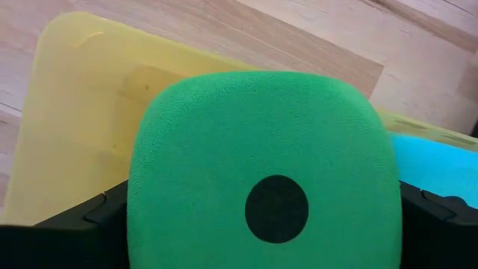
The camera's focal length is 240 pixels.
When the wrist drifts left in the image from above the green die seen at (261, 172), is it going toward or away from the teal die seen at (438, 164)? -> away from
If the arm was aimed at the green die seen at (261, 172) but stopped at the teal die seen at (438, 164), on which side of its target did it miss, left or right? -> right
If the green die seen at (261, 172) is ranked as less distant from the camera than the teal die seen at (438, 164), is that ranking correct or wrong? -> correct
